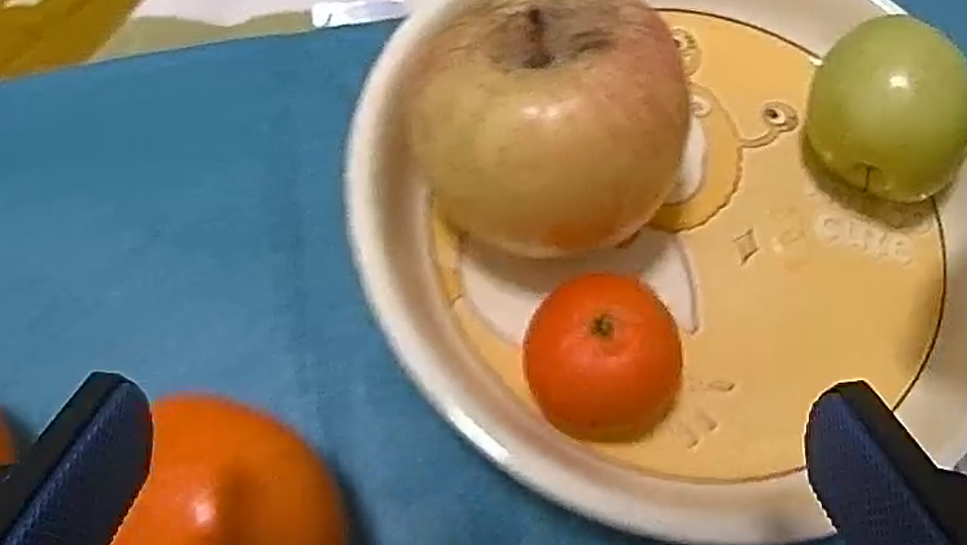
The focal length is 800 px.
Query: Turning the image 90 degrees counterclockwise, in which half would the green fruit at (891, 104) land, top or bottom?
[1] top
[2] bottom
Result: 1
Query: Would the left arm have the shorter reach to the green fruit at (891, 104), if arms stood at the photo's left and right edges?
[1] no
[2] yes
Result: 1
